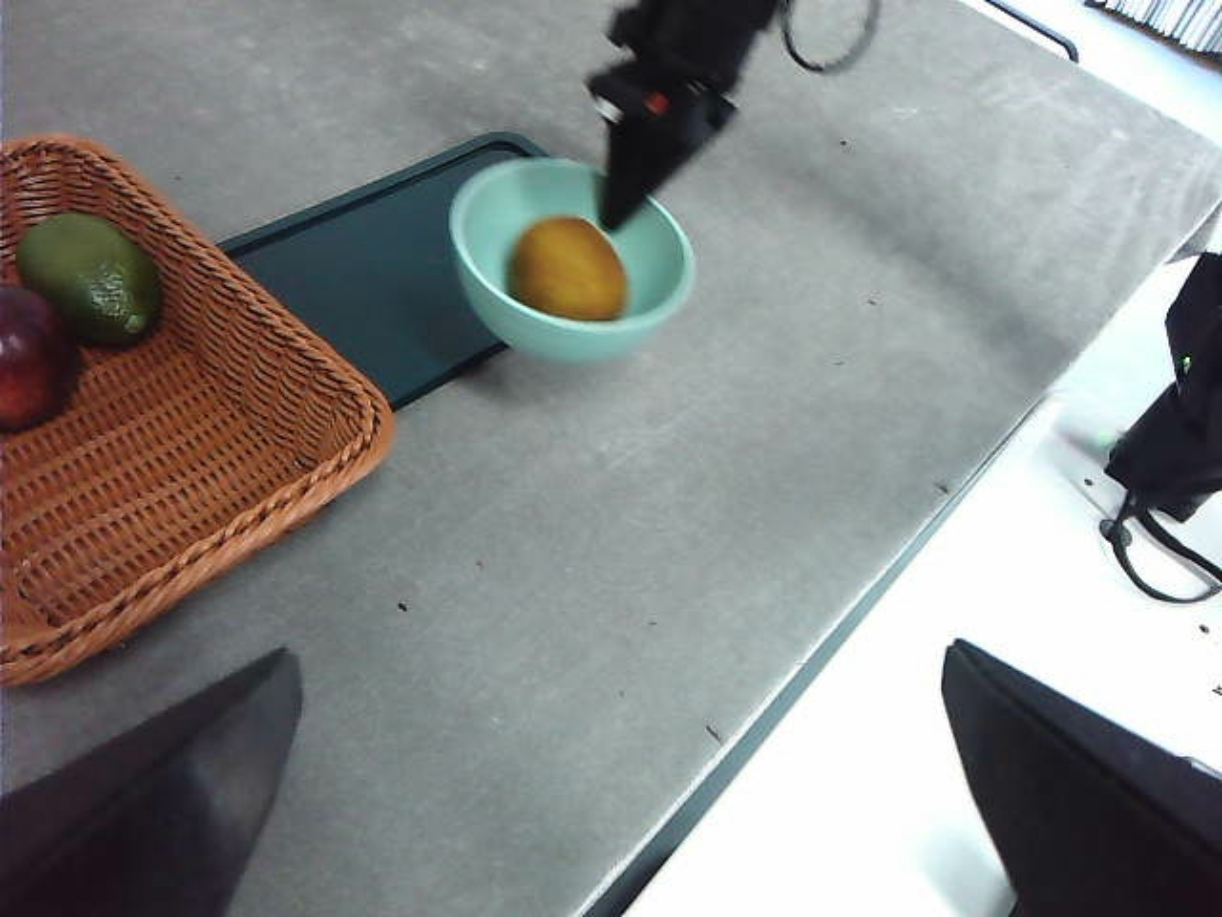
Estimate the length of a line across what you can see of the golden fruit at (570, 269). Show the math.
True size: about 6.5 cm
Edge pixels: (508, 269), (623, 269)
Size in pixels = 623 - 508 = 115 px
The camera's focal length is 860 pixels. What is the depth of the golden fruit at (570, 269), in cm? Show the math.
Depth = focal length * true size / size in pixels = 860 * 6.5 / 115 = 48.6 cm
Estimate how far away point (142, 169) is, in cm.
57.0
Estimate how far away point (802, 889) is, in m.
0.371
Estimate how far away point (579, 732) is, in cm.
39.2
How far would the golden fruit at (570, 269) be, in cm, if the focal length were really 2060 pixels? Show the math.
Depth = focal length * true size / size in pixels = 2060 * 6.5 / 115 = 116.4 cm
